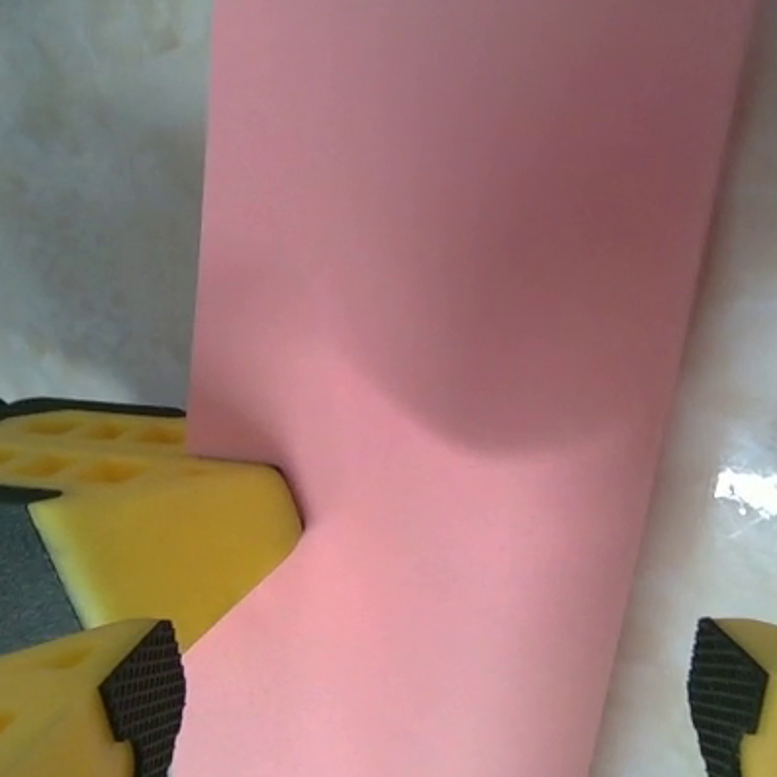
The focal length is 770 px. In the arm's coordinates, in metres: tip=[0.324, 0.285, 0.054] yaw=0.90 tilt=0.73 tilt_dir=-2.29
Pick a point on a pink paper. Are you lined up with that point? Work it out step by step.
Pink paper: pixel (474, 83)
Going straight down, the gripper lands at: (599, 517)
Gap right in the image ≈ -0.025 m
Gap up in the image ≈ 0.062 m
Image right, in the arm's axes = (cos(yaw), sin(yaw)) = (cos(0.90), sin(0.90)) = (0.622, 0.783)
Image up, in the arm's axes = (-sin(yaw), cos(yaw)) = (-0.783, 0.622)
Move = gap right * image right + gap up * image up = -0.025 * (0.622, 0.783) + 0.062 * (-0.783, 0.622) = (-0.064, 0.019) m
Target = tip + move = (0.324, 0.285) + (-0.064, 0.019) = (0.260, 0.304) m
Distance to move = sqrt((-0.064)^2 + 0.019^2) = 0.067 m
Lined up (within 0.02 m)? 0.067 >= 0.02, so no
